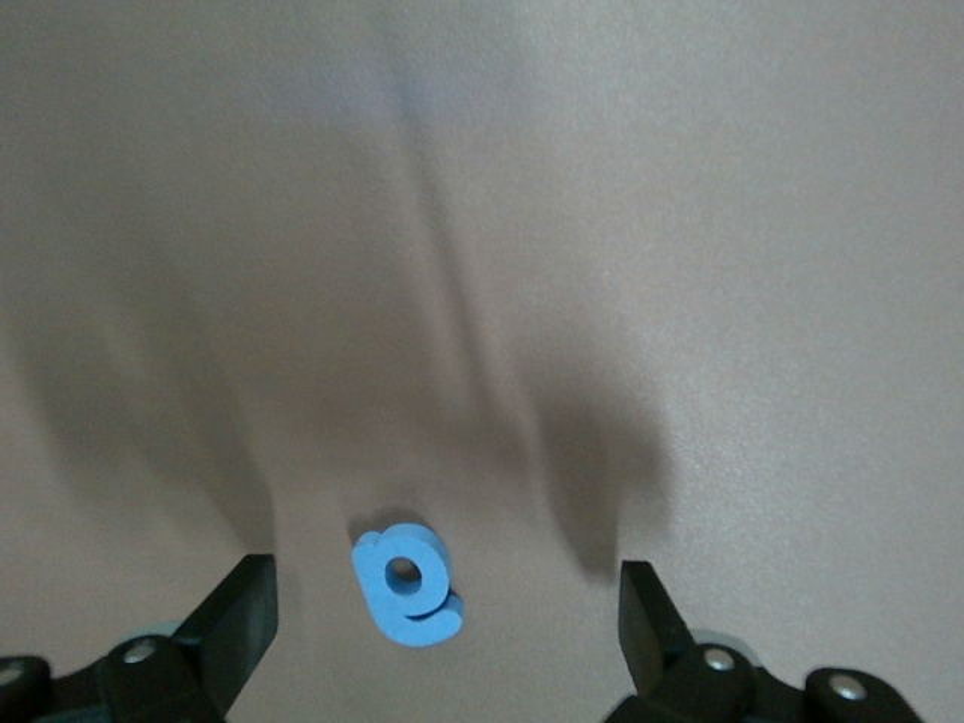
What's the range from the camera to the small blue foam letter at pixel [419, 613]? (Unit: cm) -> Maybe 15.5 cm.
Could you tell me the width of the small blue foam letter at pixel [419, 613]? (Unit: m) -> I'd say 0.023 m.
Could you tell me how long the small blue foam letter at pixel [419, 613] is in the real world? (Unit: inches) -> Roughly 1.3 in.
